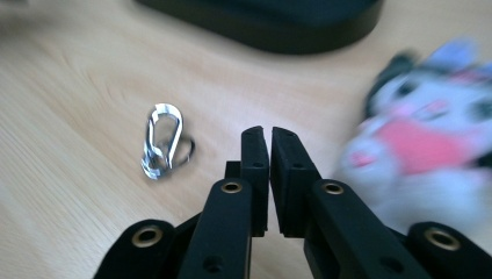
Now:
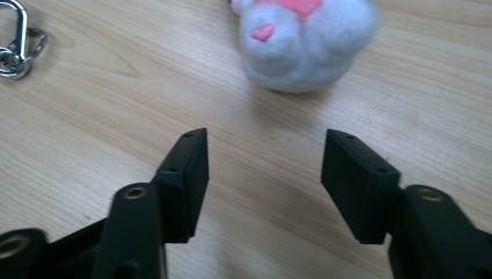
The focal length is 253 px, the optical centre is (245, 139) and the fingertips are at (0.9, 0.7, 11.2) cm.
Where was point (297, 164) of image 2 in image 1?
out of view
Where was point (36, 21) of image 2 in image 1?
[186, 126]
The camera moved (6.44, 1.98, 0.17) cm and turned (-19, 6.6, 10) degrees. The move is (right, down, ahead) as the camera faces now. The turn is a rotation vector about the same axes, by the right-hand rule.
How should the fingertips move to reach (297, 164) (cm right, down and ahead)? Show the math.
In image 1: out of view, so can't triangulate
Depth: about 12.5 cm
Right of the camera = (x - centre x) * depth / focal length = (297 - 245) * 12.5 / 253 = 2.6 cm
Down from the camera = (y - centre y) * depth / focal length = (164 - 139) * 12.5 / 253 = 1.2 cm
From the fingertips = (right, down, depth) - fingertips = (2.6, 1.2, 12.5) - (0.9, 0.7, 11.2) = (1.7, 0.5, 1.3) cm
Between the fingers? maybe
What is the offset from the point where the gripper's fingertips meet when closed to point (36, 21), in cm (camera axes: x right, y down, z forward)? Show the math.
In image 1: (186, 126)
Lens distortion: small
Corrected for the turn = (186, 126) rotated by (19, -6.6, -10) degrees = (139, 50)
Parallax in x = 139 - 36 = 103 px
Pixels from centre = 139 - 245 = -106 px
Depth = (focal length * move right - pixels from centre * move ahead) / parallax = (253 * 6.44 - (-106) * 0.17) / 103 = (1629.32 - (-18.02)) / 103 = 1647.34 / 103 = 16.0 cm
Right of the camera = (x - centre x) * depth / focal length = (36 - 245) * 16.0 / 253 = -13.2 cm
Down from the camera = (y - centre y) * depth / focal length = (21 - 139) * 16.0 / 253 = -7.5 cm
From the fingertips = (right, down, depth) - fingertips = (-13.2, -7.5, 16.0) - (0.9, 0.7, 11.2) = (-14.1, -8.2, 4.8) cm
Between the fingers? no
